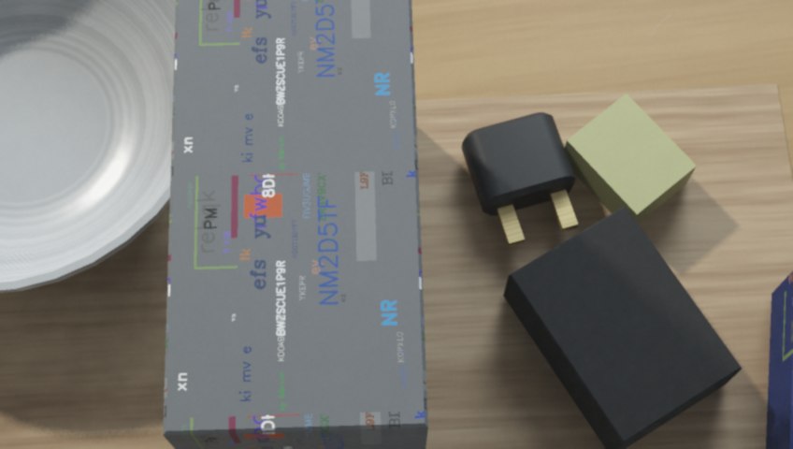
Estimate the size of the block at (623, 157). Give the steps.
Real size ≈ 4.2 cm
Opposite edges: (590, 121), (664, 201)
Apparent size = √((664 - 590)² + (201 - 121)²) = 109 px
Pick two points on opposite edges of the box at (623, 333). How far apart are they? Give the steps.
Real size ≈ 7.5 cm
Opposite edges: (563, 243), (677, 414)
Apparent size = √((677 - 563)² + (414 - 243)²) = 206 px
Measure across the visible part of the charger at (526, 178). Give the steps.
Real size ≈ 3.8 cm
Opposite edges: (477, 195), (570, 164)
Apparent size = √((570 - 477)² + (195 - 164)²) = 98 px
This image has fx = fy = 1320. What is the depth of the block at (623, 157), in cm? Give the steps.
Depth = focal length × real size / apparent size = 1320 × 4.2 / 109 = 50.9 cm
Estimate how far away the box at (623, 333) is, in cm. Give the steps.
Depth = focal length × real size / apparent size = 1320 × 7.5 / 206 = 48.1 cm
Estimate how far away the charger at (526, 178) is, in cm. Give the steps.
Depth = focal length × real size / apparent size = 1320 × 3.8 / 98 = 51.2 cm
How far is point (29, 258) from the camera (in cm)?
50.9
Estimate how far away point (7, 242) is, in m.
0.518
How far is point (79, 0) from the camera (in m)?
0.551
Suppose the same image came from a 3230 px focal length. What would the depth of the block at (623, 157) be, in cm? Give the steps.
Depth = focal length × real size / apparent size = 3230 × 4.2 / 109 = 124.5 cm
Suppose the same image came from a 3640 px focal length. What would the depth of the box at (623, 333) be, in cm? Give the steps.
Depth = focal length × real size / apparent size = 3640 × 7.5 / 206 = 132.5 cm
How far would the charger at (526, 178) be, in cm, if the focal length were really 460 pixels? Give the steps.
Depth = focal length × real size / apparent size = 460 × 3.8 / 98 = 17.8 cm
